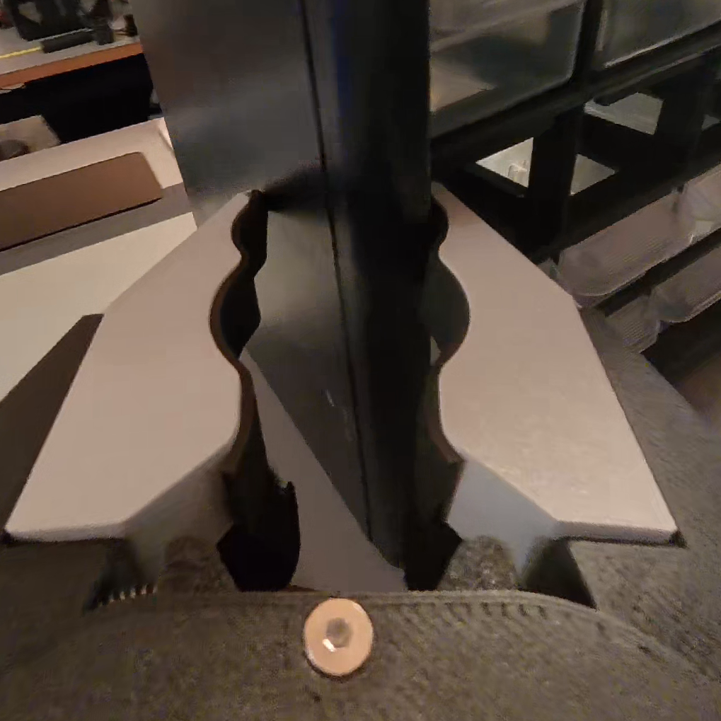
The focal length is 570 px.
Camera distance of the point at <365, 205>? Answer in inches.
Approx. 4 inches.

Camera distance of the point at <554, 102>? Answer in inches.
Approx. 5 inches.

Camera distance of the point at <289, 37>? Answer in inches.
Approx. 4 inches.

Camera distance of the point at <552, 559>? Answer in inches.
Approx. 3 inches.

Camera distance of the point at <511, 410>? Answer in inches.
Approx. 3 inches.

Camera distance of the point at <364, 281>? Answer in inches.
Approx. 5 inches.

